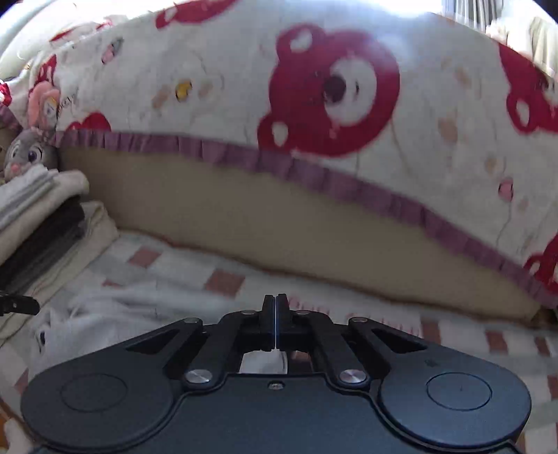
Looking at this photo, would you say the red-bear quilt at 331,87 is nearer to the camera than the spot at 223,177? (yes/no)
yes
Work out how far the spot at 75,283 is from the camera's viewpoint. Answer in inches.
17.3 in
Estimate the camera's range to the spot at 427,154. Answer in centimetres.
35.5 cm
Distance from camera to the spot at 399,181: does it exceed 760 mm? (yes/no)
no
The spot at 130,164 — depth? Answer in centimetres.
49.7 cm
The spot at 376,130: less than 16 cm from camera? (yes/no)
no
